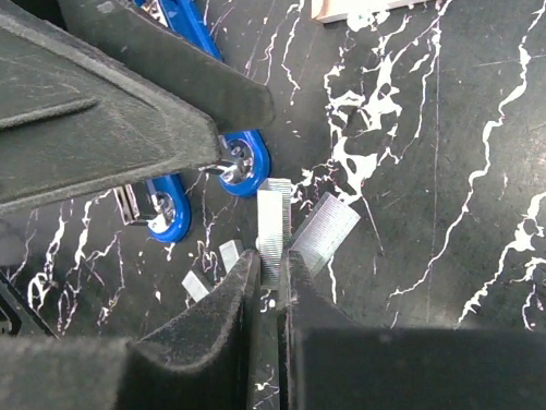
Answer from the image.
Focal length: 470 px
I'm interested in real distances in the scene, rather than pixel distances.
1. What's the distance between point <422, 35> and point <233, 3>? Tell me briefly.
5 inches or so.
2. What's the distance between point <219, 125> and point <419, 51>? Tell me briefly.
5 inches or so.
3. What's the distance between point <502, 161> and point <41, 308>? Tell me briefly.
15 inches or so.
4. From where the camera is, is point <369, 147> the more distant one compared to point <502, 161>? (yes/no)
Yes
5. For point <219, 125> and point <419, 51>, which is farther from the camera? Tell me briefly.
It's point <419, 51>.
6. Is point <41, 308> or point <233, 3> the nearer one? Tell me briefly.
Point <233, 3>, it seems.
